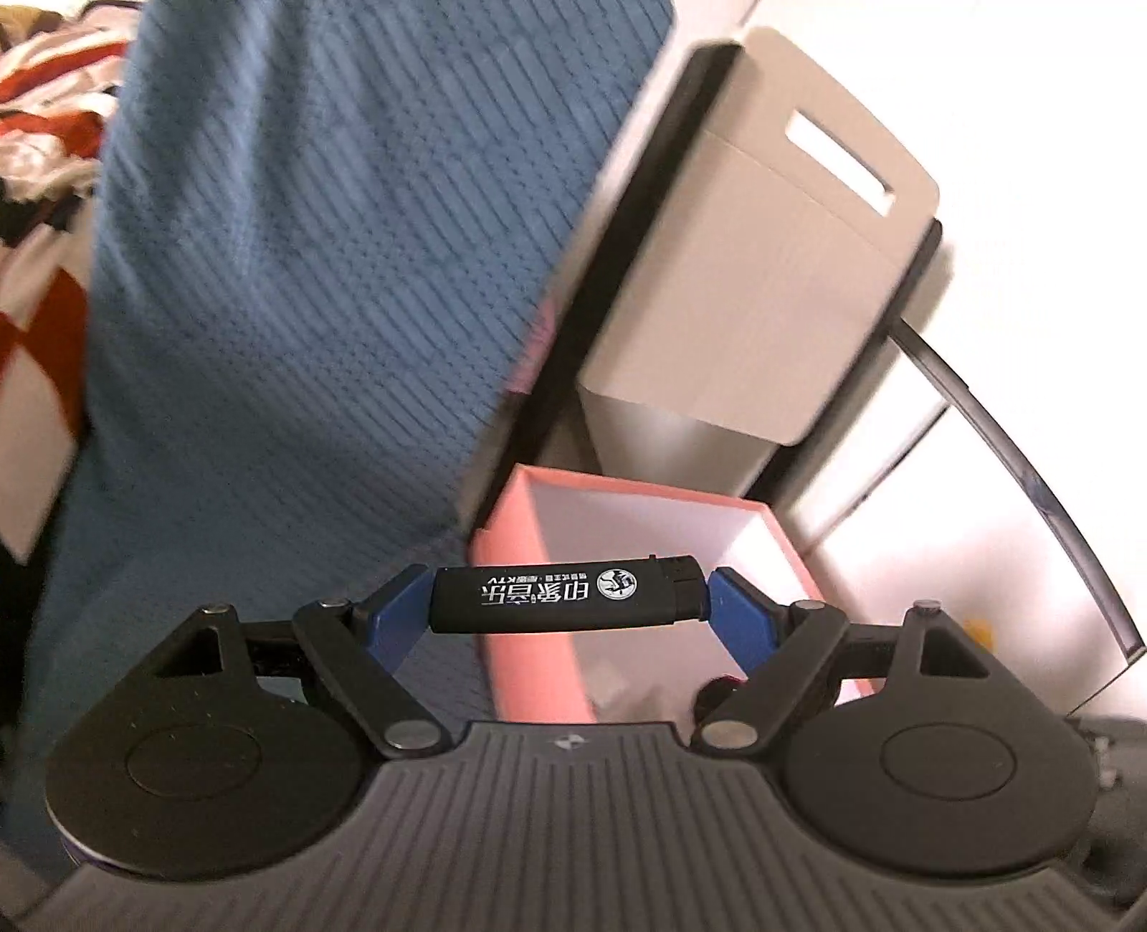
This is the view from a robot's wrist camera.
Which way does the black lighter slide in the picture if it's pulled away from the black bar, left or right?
Left
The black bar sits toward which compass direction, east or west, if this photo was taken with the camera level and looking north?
East
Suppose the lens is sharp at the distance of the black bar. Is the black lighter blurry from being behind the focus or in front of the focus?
In front of the focus
